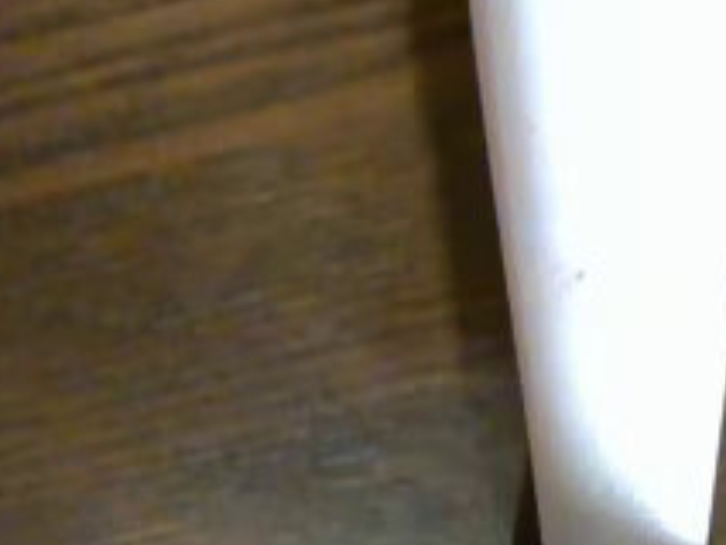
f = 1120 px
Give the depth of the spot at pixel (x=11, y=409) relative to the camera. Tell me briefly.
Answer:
Along the camera's viewing axis, the spot at pixel (x=11, y=409) is 10.2 cm out.
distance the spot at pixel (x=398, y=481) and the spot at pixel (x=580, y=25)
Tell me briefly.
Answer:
distance from the spot at pixel (x=398, y=481) to the spot at pixel (x=580, y=25) is roughly 4.2 cm
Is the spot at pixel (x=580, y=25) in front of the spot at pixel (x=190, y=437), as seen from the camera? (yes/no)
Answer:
Yes
